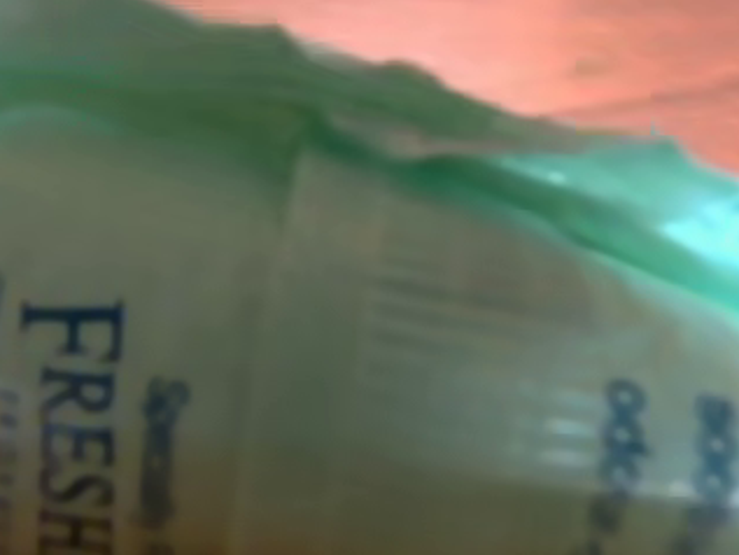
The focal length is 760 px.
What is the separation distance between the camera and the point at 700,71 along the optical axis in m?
0.539

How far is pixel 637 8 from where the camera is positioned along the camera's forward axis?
1.751 ft

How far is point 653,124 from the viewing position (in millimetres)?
529

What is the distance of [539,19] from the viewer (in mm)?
518

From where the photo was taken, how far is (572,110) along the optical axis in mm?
518

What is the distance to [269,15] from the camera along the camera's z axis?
481 millimetres

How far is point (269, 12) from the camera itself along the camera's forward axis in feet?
1.580

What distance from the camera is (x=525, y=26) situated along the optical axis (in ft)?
1.694
